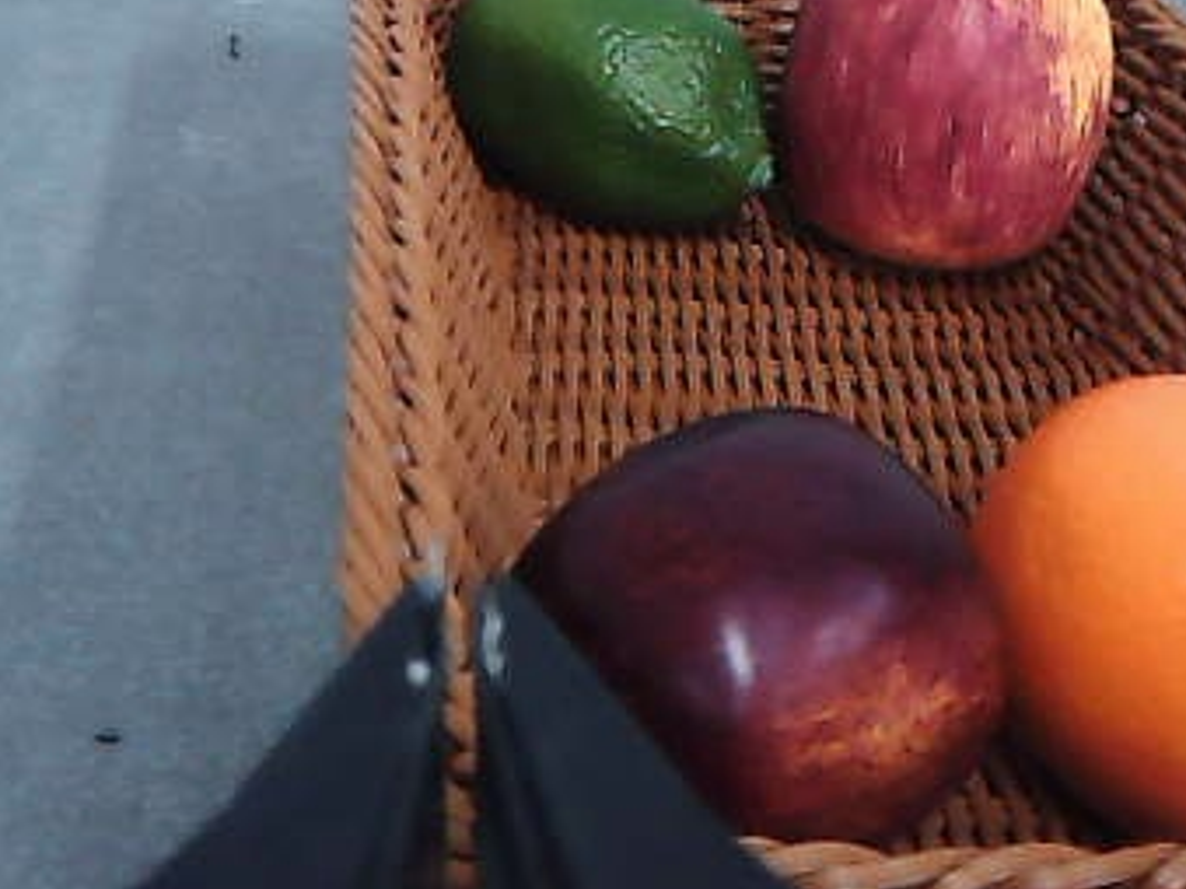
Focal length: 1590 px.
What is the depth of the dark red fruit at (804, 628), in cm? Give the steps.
Real span ≈ 5.8 cm
Edges: (649, 445), (946, 795)
Apparent span = √((946 - 649)² + (795 - 445)²) = 459 px
Depth = focal length · real span / apparent span = 1590 · 5.8 / 459 = 20.1 cm
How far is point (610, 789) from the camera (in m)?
0.092
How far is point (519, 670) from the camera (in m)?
0.108
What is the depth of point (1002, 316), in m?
0.358
